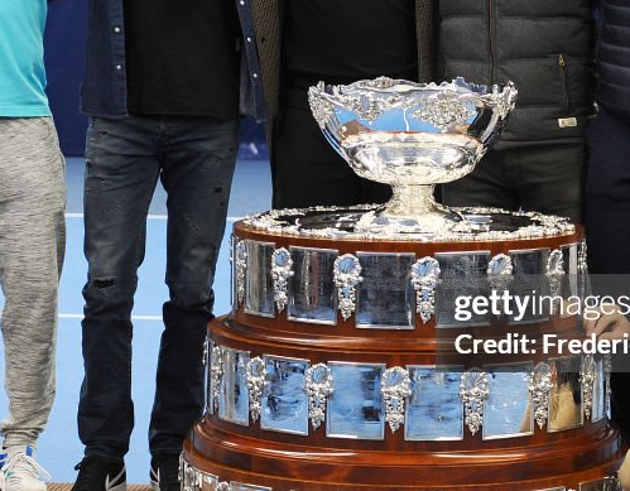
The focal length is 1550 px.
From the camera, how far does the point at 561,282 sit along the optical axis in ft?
11.7

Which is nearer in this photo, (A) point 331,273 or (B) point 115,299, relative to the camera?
(A) point 331,273

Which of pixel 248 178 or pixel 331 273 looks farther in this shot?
pixel 248 178

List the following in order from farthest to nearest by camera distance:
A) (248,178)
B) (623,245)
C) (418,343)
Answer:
1. (248,178)
2. (623,245)
3. (418,343)

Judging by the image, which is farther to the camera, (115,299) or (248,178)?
(248,178)

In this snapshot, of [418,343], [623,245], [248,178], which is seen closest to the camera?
[418,343]

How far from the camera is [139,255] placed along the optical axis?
4.21m

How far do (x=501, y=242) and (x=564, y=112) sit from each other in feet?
2.43

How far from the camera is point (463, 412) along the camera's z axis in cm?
343

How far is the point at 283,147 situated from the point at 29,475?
1131mm

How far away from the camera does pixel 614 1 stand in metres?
3.98

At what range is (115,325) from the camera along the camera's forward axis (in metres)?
4.17

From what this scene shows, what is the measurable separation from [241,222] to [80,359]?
9.94 feet

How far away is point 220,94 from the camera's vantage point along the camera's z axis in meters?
4.13

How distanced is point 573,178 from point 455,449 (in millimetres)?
986

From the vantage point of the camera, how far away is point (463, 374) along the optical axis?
11.2ft

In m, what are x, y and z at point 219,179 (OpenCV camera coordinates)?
(-0.26, -0.18, 4.17)

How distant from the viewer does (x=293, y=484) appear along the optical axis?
11.2ft

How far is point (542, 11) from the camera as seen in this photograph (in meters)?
4.01

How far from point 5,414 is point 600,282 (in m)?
2.51

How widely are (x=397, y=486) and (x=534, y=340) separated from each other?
1.50 feet

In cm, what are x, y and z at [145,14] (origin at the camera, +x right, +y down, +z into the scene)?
(-46, -62, 414)

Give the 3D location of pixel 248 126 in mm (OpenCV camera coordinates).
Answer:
(-632, -1121, 14559)
